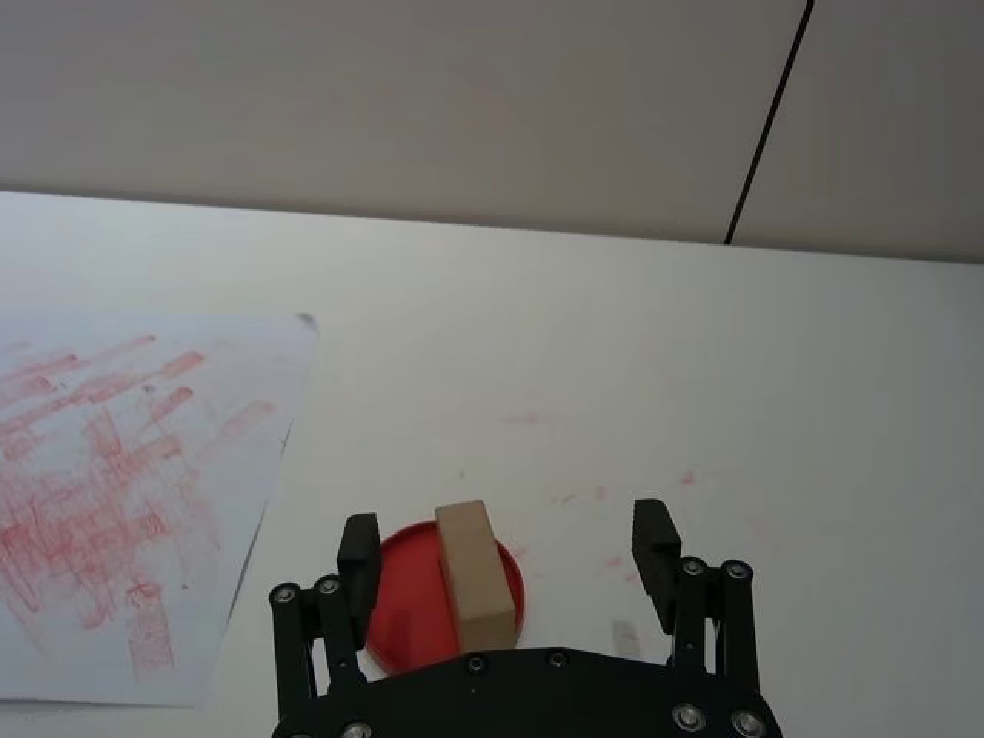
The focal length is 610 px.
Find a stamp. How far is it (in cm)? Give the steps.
Position in the image: (472, 577)
Endpoints: (447, 583), (504, 571)
Apparent span = sqrt((504 - 447)^2 + (583 - 571)^2) = 58 px
Physical span: about 2.0 cm
Depth = focal length * physical span / apparent span = 610 * 2.0 / 58 = 21.0 cm
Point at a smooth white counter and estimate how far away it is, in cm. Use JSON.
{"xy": [738, 371], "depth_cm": 33.6}
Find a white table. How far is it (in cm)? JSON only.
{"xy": [692, 354], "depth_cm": 34.6}
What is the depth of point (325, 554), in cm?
24.9
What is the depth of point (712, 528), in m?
0.264
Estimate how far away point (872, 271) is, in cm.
40.6
